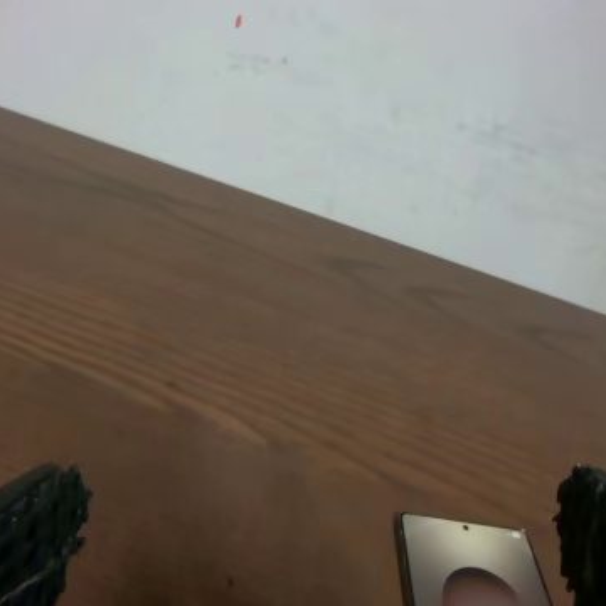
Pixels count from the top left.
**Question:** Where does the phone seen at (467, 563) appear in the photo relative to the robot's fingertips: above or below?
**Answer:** In the photo, the phone seen at (467, 563) is below the robot's fingertips.

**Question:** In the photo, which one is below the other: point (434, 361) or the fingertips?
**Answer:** The fingertips appear below point (434, 361) in the photo.

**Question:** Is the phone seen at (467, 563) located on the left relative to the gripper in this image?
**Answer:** No.

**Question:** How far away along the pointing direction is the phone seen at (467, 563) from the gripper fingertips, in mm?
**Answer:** Along the tool axis, the phone seen at (467, 563) sits beyond the tool tip by 121 millimeters.

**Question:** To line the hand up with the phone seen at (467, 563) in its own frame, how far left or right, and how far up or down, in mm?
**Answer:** To line the gripper up with the phone seen at (467, 563) in its own frame, it should move 73 millimeters right and 169 millimeters down.

